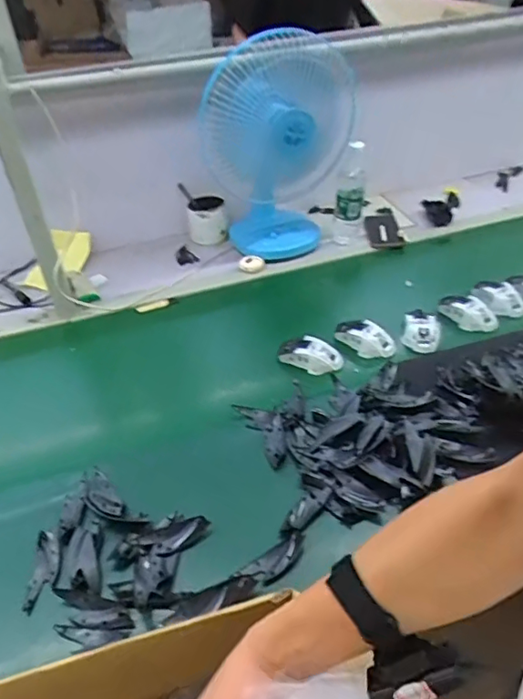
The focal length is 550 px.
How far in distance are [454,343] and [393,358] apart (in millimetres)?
119

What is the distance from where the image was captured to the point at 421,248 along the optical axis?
1343 mm

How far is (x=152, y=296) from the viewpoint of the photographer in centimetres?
117.6

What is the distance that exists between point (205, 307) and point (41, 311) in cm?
33.8

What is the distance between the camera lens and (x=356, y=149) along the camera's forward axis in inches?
46.45

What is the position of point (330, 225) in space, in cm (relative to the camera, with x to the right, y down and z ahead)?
(16.6, -29.8, 133.7)

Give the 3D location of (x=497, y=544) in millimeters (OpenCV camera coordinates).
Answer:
(158, 130, 370)

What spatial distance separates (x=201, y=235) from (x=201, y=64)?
386mm

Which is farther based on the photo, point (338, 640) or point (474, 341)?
point (474, 341)

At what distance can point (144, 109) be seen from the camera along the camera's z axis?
46.87 inches

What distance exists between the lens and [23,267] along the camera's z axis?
129.4 cm

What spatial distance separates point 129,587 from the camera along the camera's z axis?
0.670 meters

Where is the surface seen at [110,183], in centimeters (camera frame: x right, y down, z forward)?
(-37.4, -41.0, 137.2)

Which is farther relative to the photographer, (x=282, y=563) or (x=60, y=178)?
(x=60, y=178)

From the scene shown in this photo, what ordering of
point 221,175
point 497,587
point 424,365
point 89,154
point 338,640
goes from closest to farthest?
point 497,587, point 338,640, point 424,365, point 221,175, point 89,154

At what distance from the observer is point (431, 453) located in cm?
78.0

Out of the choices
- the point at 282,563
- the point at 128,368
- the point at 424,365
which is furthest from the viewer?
the point at 128,368

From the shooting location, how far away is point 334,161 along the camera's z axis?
1.263 metres

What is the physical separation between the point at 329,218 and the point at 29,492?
0.894 metres

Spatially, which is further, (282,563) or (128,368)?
(128,368)

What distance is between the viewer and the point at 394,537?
40.4cm

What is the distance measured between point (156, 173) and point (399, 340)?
710 mm

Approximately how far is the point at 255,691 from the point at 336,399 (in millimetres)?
544
